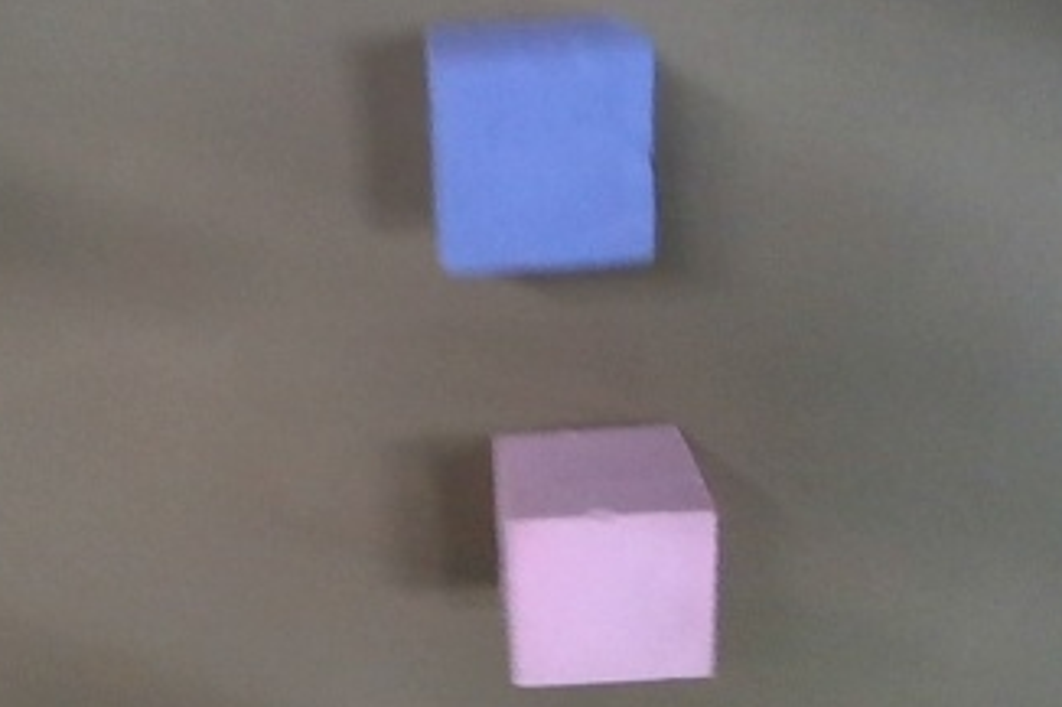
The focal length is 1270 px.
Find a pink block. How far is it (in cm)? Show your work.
Position in the image: (604, 509)
Opposite edges: (601, 432), (614, 680)
Size in the image = √((614 - 601)² + (680 - 432)²) = 248 px
Actual size ≈ 7.9 cm
Depth = focal length × actual size / size in the image = 1270 × 7.9 / 248 = 40.5 cm
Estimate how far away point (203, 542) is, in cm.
44.8
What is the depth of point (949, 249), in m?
0.41
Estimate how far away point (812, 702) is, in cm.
46.8
